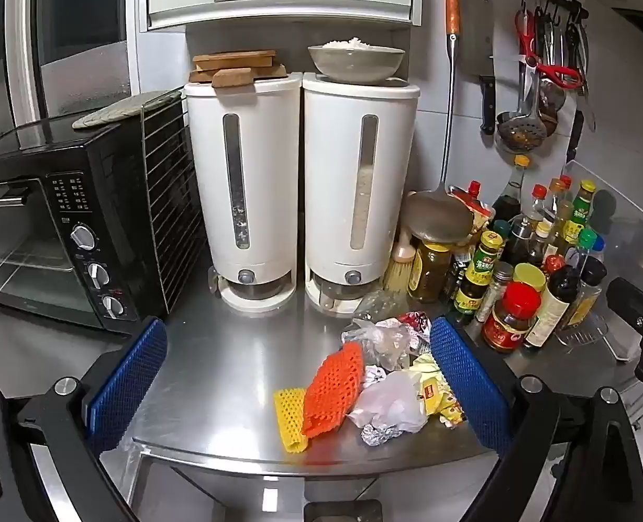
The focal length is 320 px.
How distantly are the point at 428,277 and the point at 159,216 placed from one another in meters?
0.47

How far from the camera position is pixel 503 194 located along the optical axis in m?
0.57

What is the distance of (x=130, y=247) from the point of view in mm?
402

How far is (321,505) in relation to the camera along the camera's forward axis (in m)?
0.65

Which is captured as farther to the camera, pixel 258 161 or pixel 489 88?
pixel 489 88

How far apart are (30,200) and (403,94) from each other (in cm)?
53.9

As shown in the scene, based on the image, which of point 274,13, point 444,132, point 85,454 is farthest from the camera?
point 444,132

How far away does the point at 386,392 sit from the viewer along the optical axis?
36.7 cm

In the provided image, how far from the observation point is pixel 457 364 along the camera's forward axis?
3.81 inches

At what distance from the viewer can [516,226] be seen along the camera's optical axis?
53.9 cm

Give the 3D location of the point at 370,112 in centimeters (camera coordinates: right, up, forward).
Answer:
(6.3, 18.0, 36.2)

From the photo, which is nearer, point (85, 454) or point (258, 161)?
point (85, 454)

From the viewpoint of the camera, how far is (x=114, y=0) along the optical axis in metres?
0.44

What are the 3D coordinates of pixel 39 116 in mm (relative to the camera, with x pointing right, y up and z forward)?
(-803, 388, 584)

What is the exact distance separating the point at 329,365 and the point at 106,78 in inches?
31.39

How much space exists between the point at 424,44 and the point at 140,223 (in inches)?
21.86

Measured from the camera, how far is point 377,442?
37.5 centimetres
